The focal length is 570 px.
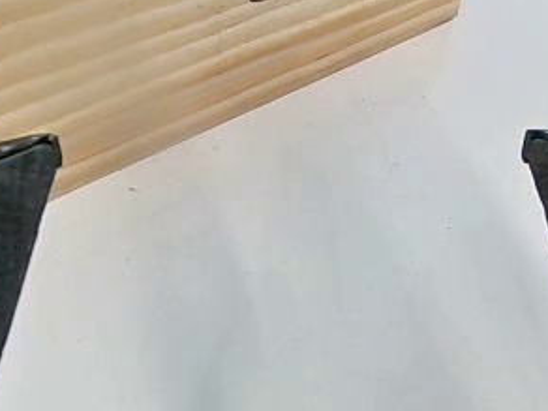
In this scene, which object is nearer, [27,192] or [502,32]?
[27,192]

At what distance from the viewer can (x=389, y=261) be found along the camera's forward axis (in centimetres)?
16.2

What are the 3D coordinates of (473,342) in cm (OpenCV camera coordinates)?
(5.1, 3.4, 15.1)

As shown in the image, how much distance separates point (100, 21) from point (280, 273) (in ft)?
0.323

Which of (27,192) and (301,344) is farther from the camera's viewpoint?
(301,344)

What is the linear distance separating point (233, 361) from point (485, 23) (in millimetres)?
137

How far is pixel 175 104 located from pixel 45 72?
4.2 cm

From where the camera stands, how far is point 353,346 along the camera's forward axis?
15.5cm

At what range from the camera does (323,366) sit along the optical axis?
153 mm

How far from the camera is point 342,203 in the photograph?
6.70 inches

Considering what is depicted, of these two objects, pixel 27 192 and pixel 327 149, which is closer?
pixel 27 192

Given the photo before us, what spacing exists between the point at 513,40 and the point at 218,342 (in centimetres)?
13.5

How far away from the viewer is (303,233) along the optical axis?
16.8 cm

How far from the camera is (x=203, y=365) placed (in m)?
0.157

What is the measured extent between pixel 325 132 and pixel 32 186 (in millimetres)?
106

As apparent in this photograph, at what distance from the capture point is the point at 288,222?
0.557 feet

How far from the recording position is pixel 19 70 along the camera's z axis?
175 millimetres

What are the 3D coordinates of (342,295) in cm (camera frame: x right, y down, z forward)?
(1.9, 2.4, 16.0)

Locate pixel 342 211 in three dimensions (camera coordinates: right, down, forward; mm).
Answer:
(20, 1, 169)

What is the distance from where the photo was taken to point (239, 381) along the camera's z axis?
155 millimetres

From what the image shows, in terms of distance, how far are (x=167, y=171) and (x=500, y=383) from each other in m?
0.110
